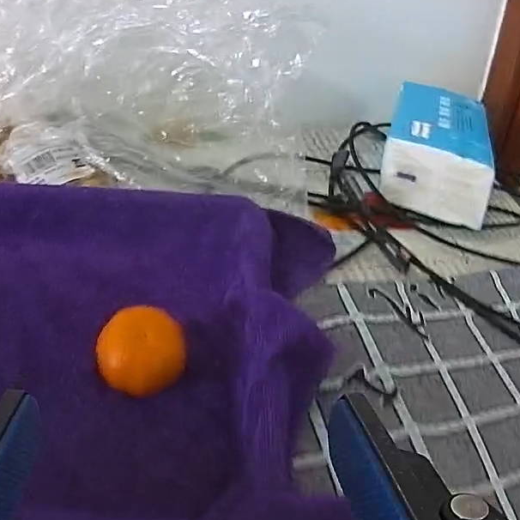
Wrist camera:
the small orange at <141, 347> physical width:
4 centimetres.
